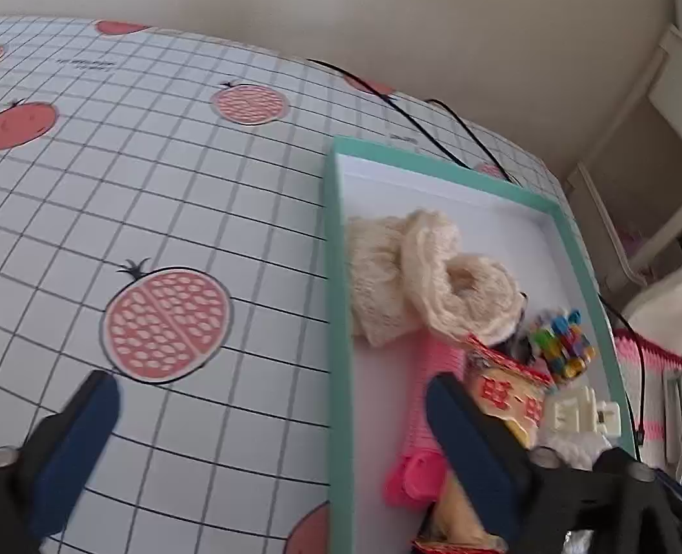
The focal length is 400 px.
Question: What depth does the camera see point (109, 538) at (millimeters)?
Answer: 118

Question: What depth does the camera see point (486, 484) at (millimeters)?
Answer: 76

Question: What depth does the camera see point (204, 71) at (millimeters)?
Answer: 317

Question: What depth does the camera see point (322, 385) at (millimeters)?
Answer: 196

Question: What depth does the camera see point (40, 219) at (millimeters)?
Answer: 183

